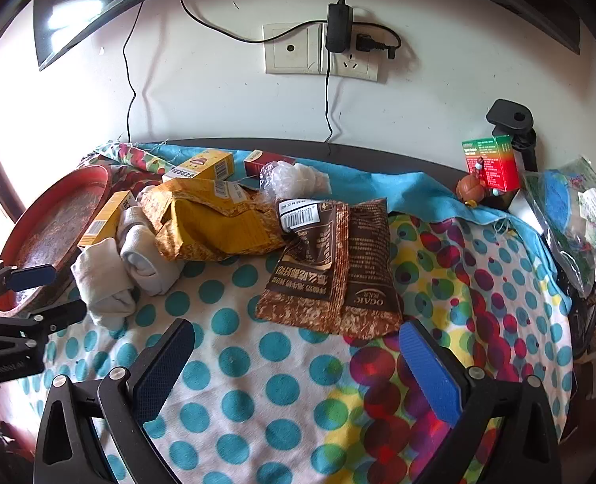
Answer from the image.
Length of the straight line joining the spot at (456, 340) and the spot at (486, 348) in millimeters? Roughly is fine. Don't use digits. forty-four millimetres
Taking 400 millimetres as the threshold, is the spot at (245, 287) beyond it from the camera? no
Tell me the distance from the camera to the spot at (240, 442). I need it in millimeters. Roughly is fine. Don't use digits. one hundred twenty-one millimetres
